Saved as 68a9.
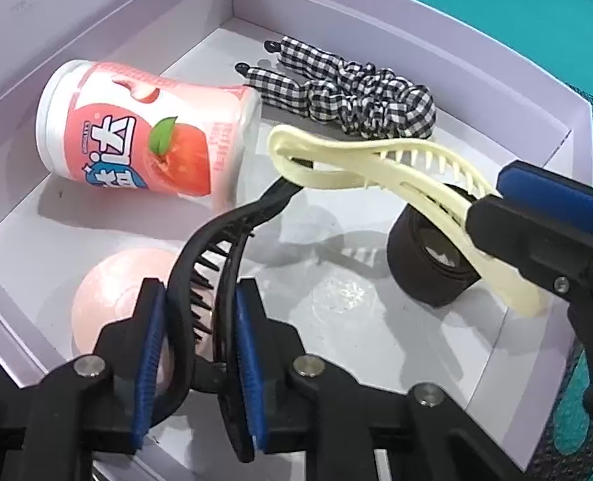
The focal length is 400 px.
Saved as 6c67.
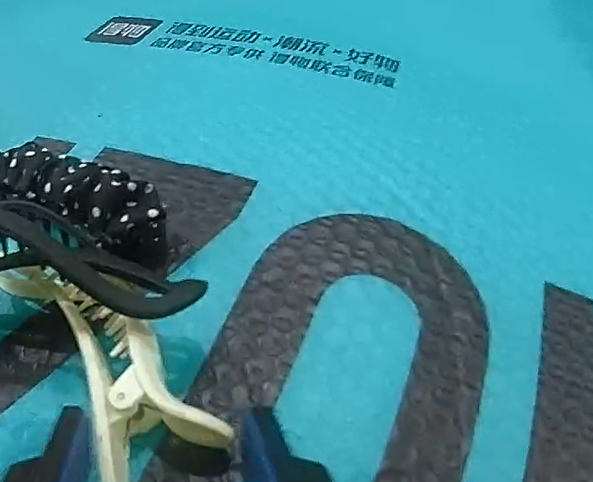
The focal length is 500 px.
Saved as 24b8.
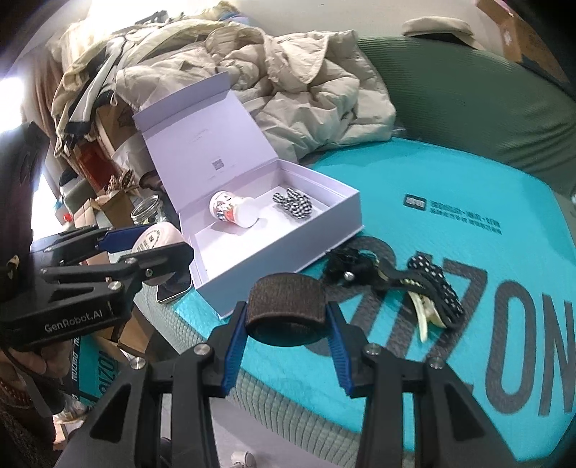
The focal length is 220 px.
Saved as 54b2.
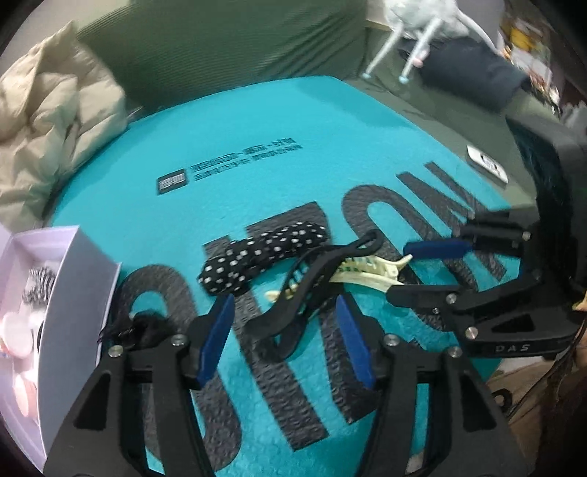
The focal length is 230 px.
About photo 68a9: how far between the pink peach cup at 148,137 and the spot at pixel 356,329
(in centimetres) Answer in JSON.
{"estimate_cm": 10.7}
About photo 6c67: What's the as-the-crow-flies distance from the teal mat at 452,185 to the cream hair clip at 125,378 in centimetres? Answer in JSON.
{"estimate_cm": 14.5}
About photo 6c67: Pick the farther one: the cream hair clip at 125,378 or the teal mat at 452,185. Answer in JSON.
{"estimate": "teal mat"}
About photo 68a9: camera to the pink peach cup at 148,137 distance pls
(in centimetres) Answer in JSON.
{"estimate_cm": 12.8}
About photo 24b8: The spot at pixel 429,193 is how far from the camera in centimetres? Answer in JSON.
{"estimate_cm": 32.7}
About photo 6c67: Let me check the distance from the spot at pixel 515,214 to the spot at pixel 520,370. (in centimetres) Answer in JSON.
{"estimate_cm": 6.7}
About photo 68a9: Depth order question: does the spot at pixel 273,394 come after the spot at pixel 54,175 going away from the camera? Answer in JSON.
{"estimate": false}
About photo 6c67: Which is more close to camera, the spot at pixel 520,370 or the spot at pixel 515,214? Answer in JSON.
{"estimate": "spot at pixel 520,370"}
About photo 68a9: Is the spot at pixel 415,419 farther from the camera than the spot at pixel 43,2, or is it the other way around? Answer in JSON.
{"estimate": "spot at pixel 43,2"}
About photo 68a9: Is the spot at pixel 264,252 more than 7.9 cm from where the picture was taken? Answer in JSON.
{"estimate": true}
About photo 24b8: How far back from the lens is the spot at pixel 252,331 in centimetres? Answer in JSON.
{"estimate_cm": 10.5}
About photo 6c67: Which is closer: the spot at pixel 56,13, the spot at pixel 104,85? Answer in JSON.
{"estimate": "spot at pixel 104,85"}
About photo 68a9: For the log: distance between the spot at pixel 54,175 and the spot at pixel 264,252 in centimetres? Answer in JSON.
{"estimate_cm": 10.8}
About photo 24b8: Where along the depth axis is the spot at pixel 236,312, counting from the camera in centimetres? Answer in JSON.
{"estimate_cm": 10.6}
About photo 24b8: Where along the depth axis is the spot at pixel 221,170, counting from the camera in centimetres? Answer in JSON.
{"estimate_cm": 39.0}
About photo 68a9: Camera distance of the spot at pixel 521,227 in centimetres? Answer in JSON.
{"estimate_cm": 10.0}
